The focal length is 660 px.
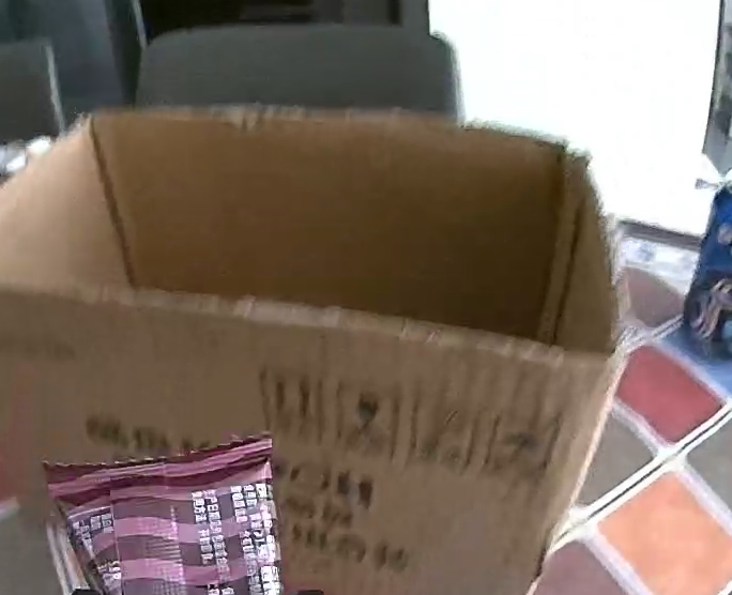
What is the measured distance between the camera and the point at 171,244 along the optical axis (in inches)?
13.20

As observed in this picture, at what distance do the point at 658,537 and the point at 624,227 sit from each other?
1.038 ft

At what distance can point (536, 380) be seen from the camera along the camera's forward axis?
0.155 metres

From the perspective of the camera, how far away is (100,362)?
188 millimetres

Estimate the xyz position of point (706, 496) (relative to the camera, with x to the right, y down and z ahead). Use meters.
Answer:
(0.184, 0.090, 0.302)

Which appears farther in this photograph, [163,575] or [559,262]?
[559,262]

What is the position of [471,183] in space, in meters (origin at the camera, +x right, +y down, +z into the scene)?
(0.047, -0.050, 0.283)

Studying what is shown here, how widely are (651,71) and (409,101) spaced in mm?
824

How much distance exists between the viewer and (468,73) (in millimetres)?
1322

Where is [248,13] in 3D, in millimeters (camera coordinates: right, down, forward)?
(-432, -1248, 2662)

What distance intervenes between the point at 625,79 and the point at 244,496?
4.469 ft

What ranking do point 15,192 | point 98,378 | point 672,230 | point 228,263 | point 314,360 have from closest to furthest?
point 314,360, point 98,378, point 15,192, point 228,263, point 672,230

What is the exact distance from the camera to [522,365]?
153 mm

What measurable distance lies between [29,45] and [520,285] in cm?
82.0

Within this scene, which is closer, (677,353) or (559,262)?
(559,262)

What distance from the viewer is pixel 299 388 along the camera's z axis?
0.175 m

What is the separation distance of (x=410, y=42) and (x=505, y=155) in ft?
1.462

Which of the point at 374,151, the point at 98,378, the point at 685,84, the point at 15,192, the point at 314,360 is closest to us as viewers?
the point at 314,360

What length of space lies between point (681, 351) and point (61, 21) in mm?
1694

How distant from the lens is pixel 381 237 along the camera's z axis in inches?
12.10

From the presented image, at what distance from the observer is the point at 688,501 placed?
0.981ft

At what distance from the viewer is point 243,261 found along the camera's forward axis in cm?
33.3

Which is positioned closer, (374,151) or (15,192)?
(15,192)
